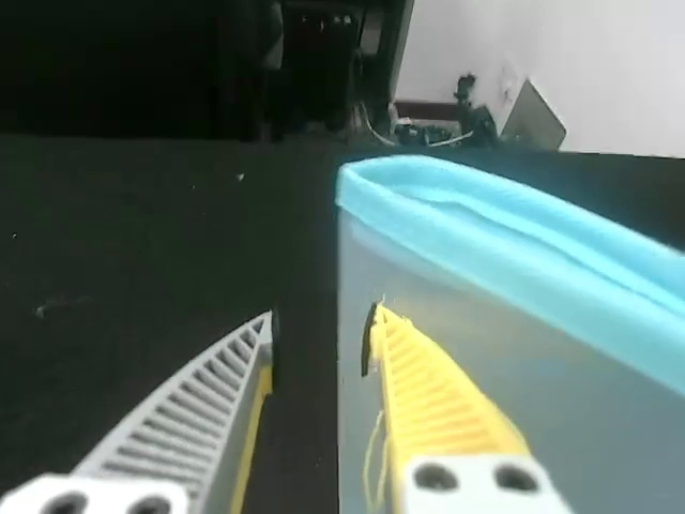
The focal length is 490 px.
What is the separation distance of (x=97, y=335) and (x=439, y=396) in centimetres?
29.0

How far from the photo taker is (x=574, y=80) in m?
1.199

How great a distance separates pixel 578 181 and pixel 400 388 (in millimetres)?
477

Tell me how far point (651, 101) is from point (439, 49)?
72.6cm

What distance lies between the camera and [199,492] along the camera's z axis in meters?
0.082

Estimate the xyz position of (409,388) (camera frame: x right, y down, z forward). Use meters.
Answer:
(0.017, 0.030, 0.107)

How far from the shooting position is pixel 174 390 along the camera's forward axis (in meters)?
0.103

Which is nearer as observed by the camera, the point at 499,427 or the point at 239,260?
the point at 499,427

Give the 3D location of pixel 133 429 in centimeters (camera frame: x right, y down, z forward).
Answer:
(-3.7, 3.4, 9.2)

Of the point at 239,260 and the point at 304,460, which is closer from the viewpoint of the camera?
the point at 304,460

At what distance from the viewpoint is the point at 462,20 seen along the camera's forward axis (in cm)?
148.6

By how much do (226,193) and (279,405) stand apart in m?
0.221

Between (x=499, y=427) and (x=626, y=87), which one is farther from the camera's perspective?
(x=626, y=87)

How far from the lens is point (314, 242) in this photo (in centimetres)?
41.1

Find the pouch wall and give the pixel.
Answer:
(535, 365)

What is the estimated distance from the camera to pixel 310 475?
10.75 inches

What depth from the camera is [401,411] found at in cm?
9.8

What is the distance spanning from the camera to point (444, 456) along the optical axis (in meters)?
0.085
